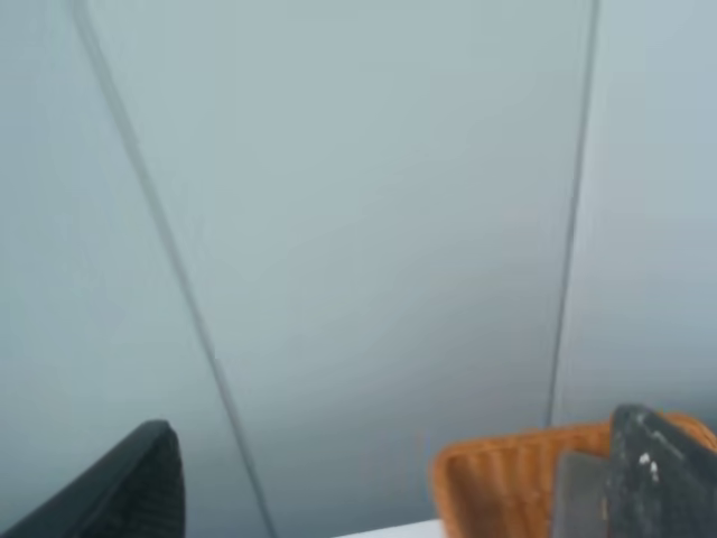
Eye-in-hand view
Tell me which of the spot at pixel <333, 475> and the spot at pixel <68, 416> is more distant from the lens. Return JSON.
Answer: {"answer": "spot at pixel <333, 475>"}
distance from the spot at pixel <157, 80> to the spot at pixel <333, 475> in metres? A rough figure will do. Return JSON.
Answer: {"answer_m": 0.52}
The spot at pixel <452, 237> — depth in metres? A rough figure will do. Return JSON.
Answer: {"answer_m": 0.63}
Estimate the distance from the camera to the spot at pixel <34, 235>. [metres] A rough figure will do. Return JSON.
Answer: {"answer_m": 0.59}
